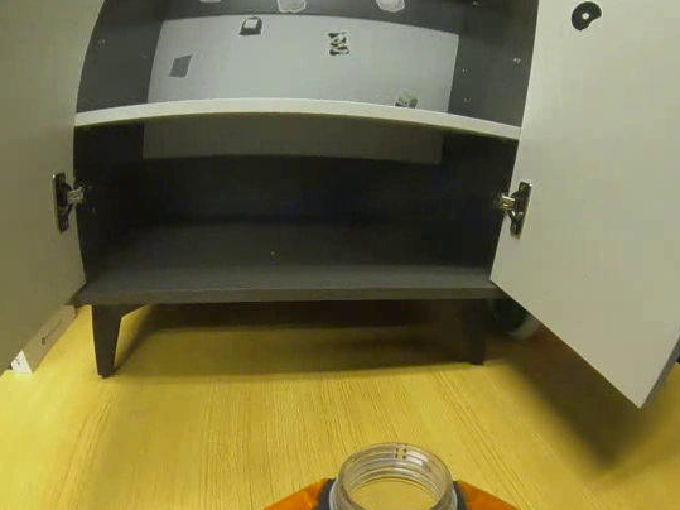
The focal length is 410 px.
Distance of the spot at (369, 346) from the lens? In inches, please. -> approx. 18.4 inches
Who is nearer to the camera, the wooden worktop at (199, 424) or the spot at (326, 475)? -> the spot at (326, 475)
closest to cam between the spot at (221, 135) and the cabinet at (300, 109)? -> the cabinet at (300, 109)
Find the distance between the spot at (121, 274) and the camera. In inches, please. -> approx. 15.1 inches
Looking at this photo, is the spot at (607, 317) farther from the camera than the spot at (129, 347)? -> no
From this vantage point, how far off is the spot at (337, 354)? In inches, please. -> approx. 17.8 inches
How far does the spot at (221, 135) sit from the wooden worktop at (199, 424)? In inches, please. -> approx. 17.4 inches
